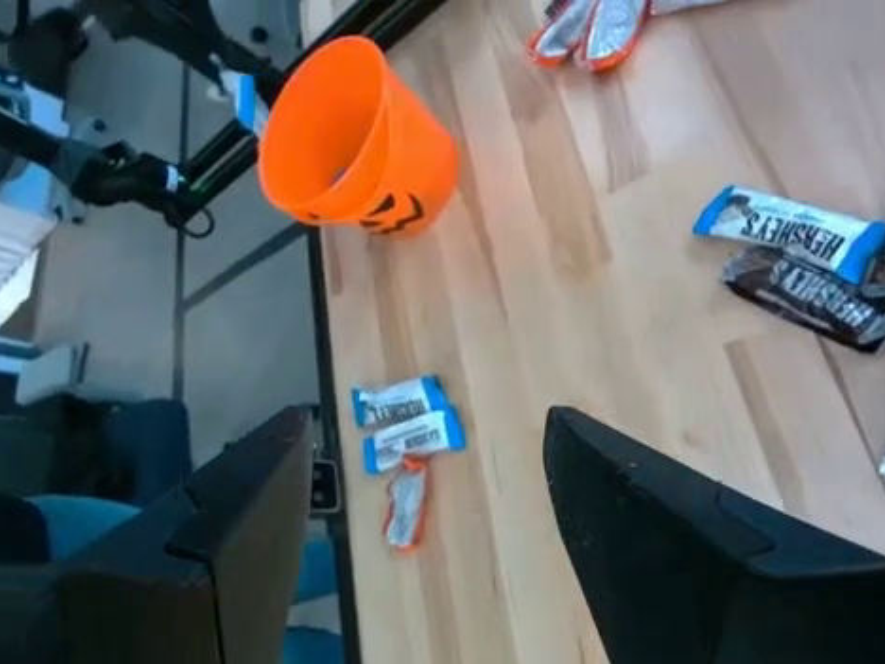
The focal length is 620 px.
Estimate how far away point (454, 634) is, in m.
0.43
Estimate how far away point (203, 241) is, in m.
2.65
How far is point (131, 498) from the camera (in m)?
1.37
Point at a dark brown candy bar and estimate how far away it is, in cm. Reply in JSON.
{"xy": [791, 286], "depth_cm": 32.6}
